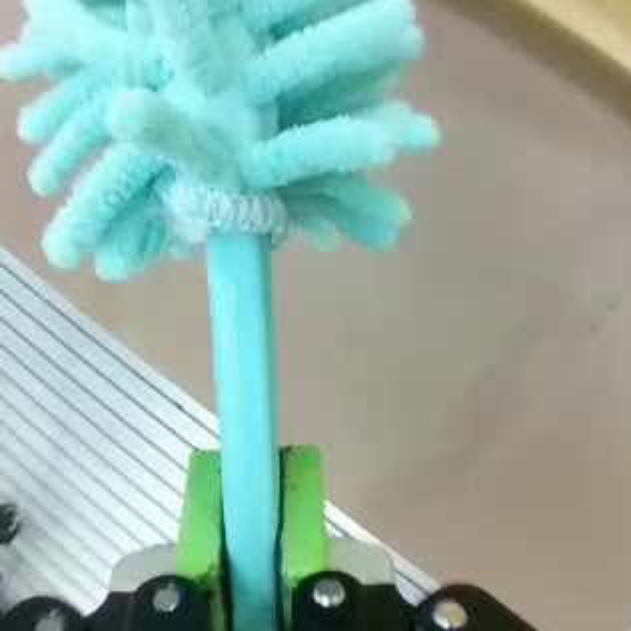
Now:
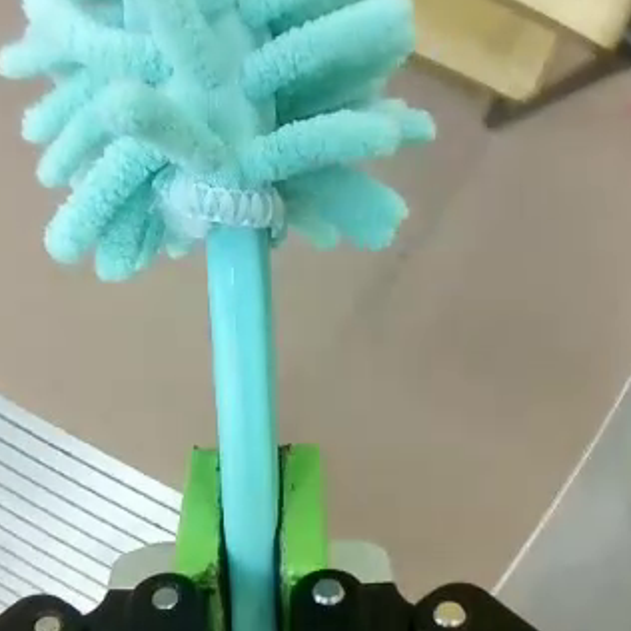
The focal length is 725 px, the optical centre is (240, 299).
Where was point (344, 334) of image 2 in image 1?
[535, 376]
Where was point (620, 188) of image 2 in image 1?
out of view
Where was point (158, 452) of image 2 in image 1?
[325, 463]
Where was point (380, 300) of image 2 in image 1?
[574, 349]
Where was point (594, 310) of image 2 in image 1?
out of view
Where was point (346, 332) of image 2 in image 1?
[537, 374]
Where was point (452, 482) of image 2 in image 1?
[602, 535]
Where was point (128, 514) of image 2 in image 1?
hidden
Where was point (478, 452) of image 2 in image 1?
out of view
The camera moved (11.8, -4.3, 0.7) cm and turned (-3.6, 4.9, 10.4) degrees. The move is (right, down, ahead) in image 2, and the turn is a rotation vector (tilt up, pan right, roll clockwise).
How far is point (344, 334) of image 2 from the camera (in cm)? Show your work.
Same point in image 1: (535, 376)
Lens distortion: too large to triangulate
Depth ≈ 59.2 cm
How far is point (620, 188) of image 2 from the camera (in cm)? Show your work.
Same point in image 1: out of view, so can't triangulate
Depth ≈ 52.1 cm
